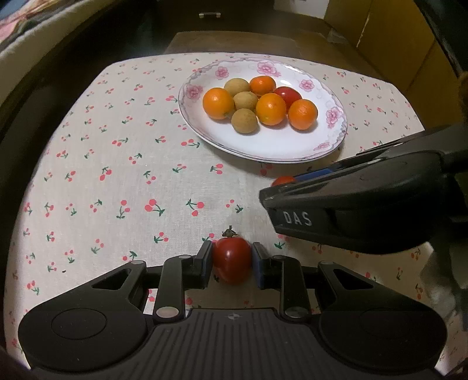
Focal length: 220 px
Prompt: Which way does the cherry-print cloth seen at (124, 184) need to move, left or right, to be horizontally centred in the photo? Format: JSON
Response: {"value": "right"}

Prompt: Taking the white flower-rimmed plate seen at (278, 144) as the reference point, is the cherry-print cloth seen at (124, 184) to the right or to the left in the picture? Format: JSON
Response: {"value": "left"}

Prompt: Looking at the gripper camera image, is the tomato seen at (231, 251) wider than 1 centimetre? Format: JSON
Response: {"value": true}

Prompt: Relative to where the white flower-rimmed plate seen at (278, 144) is, is the tomato seen at (231, 251) farther from the lens or closer to it? Format: JSON
Response: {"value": "closer"}

Prompt: Given the tomato seen at (231, 251), is the cherry-print cloth seen at (124, 184) left or right of it in the image? Format: JSON
Response: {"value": "left"}

Prompt: Hey, in this wrist-cam shot, is the tomato seen at (231, 251) down or up from the white flower-rimmed plate seen at (278, 144)? Format: JSON
Response: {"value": "down"}

